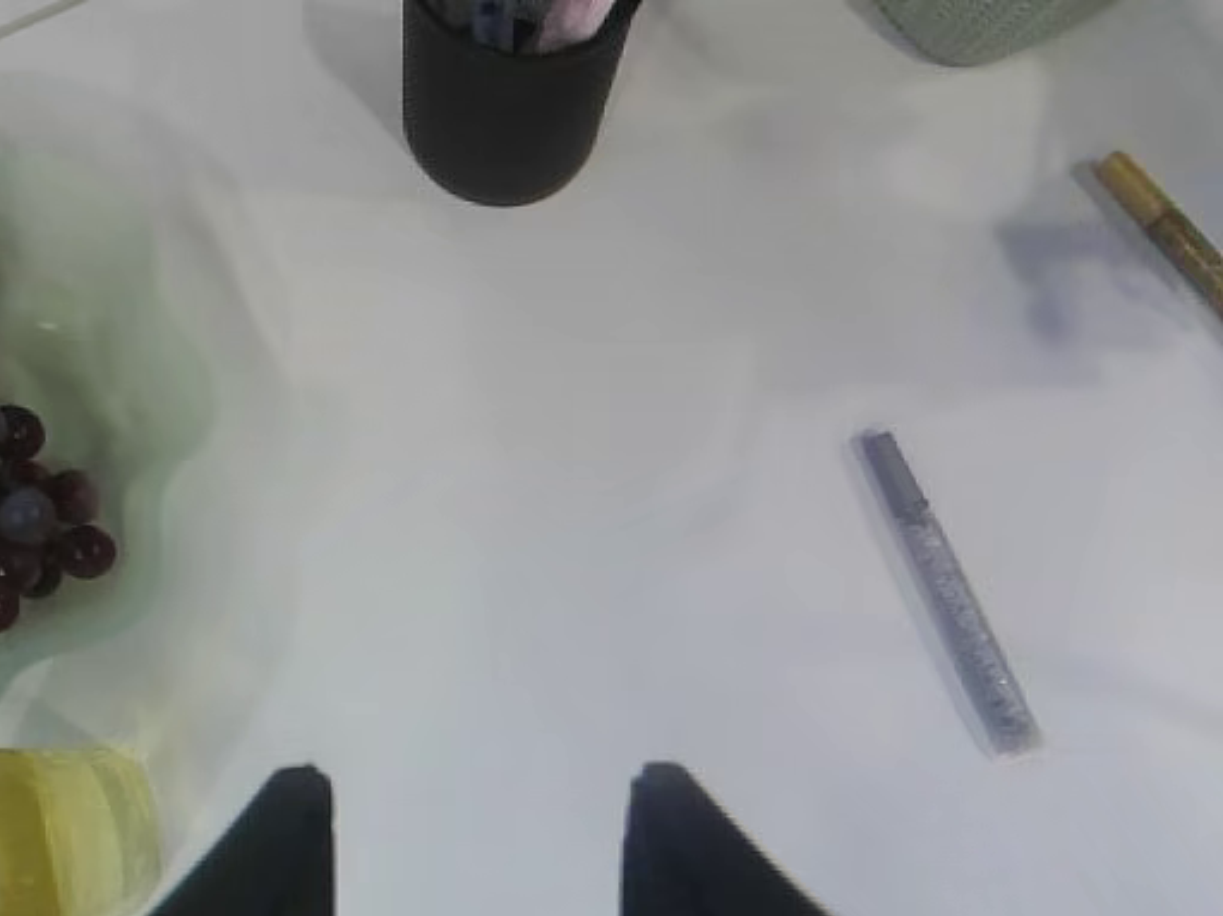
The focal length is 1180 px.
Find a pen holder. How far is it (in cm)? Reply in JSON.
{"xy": [499, 125], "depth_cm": 42.2}
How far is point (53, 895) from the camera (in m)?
0.301
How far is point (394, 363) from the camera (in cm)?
46.6
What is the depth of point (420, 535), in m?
0.453
